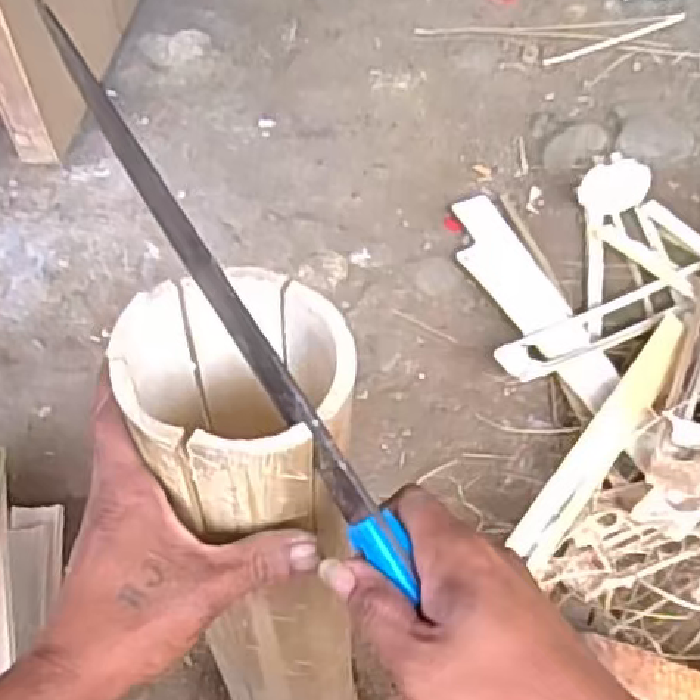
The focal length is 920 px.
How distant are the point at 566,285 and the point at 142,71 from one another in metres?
0.692

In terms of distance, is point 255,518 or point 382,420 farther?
point 382,420

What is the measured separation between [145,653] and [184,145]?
3.193ft

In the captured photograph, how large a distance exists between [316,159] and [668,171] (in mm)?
447

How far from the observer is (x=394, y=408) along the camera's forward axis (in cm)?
99.5

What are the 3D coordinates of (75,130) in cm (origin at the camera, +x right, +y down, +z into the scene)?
(-34.5, -27.3, 116.9)

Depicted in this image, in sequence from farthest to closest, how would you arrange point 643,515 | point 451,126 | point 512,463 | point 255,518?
point 451,126, point 512,463, point 643,515, point 255,518

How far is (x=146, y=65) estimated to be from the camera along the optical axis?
1.367 metres

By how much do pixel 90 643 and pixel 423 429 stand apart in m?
0.647

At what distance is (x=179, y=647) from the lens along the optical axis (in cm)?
37.3

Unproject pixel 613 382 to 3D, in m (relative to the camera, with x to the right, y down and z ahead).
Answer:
(0.267, 0.035, 0.948)

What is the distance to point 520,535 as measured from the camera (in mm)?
841

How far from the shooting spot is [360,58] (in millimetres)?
1379

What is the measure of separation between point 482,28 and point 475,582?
1237 mm

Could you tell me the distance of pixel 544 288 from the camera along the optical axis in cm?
106.4

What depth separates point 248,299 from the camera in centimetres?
42.3

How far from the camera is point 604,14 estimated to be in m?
1.429

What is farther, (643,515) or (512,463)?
(512,463)

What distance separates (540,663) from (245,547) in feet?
0.457

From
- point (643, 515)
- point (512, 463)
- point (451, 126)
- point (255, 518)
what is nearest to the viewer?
point (255, 518)

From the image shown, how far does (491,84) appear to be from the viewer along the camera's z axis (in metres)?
1.357

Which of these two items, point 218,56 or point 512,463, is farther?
point 218,56

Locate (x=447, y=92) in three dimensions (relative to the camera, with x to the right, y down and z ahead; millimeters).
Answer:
(134, -357, 1342)
